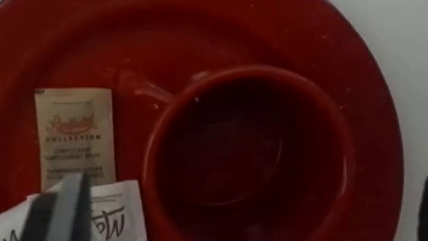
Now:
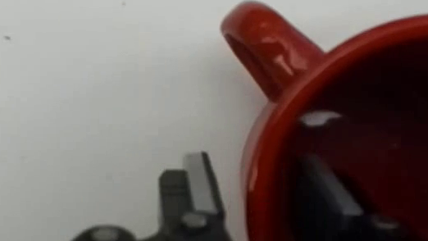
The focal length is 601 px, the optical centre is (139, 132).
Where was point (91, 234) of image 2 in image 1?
on the gripper
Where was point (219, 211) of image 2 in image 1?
on the gripper
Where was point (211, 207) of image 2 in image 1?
on the gripper
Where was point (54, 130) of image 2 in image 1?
out of view
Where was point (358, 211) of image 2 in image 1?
on the gripper
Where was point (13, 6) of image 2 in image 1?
out of view
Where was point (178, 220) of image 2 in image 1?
on the gripper
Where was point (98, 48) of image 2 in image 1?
out of view
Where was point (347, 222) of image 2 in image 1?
on the gripper
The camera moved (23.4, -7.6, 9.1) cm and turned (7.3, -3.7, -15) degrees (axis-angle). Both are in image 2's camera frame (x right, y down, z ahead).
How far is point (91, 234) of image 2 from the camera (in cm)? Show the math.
In image 1: it moves with the camera, so can't triangulate
Estimated depth ≈ 12.1 cm
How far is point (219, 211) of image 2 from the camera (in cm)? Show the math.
In image 1: it moves with the camera, so can't triangulate
Estimated depth ≈ 13.8 cm
